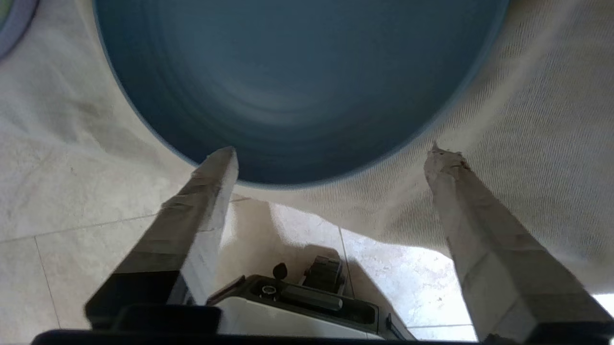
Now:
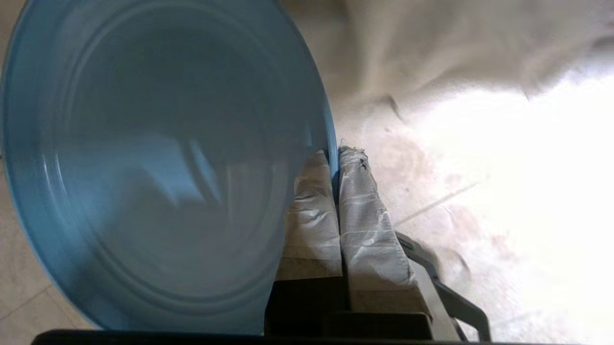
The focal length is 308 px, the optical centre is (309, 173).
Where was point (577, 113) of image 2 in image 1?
out of view
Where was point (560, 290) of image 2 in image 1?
out of view
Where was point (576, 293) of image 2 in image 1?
out of view
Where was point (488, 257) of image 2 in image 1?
out of view
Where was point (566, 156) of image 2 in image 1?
out of view
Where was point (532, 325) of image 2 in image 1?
out of view
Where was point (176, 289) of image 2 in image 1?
out of view
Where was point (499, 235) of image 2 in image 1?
out of view
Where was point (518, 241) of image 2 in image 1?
out of view
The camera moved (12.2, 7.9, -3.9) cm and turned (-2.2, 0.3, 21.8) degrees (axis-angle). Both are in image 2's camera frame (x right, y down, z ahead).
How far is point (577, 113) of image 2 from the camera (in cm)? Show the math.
Same point in image 1: out of view, so can't triangulate
Estimated depth ≈ 57.3 cm
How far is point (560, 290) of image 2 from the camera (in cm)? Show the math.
Same point in image 1: out of view, so can't triangulate
Estimated depth ≈ 65.9 cm
